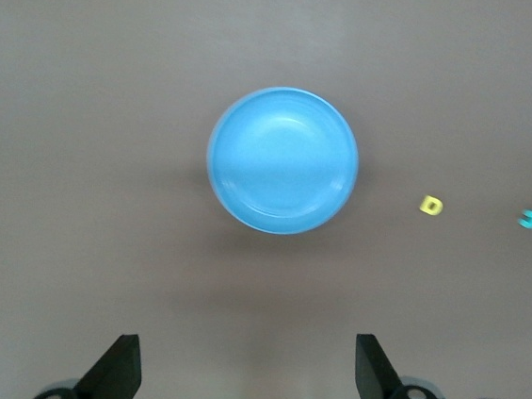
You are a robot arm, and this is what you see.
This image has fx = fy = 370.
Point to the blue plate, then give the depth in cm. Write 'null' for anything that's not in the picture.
282,159, 50.4 cm
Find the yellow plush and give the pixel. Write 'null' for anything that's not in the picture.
null
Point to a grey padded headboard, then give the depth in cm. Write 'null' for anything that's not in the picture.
null
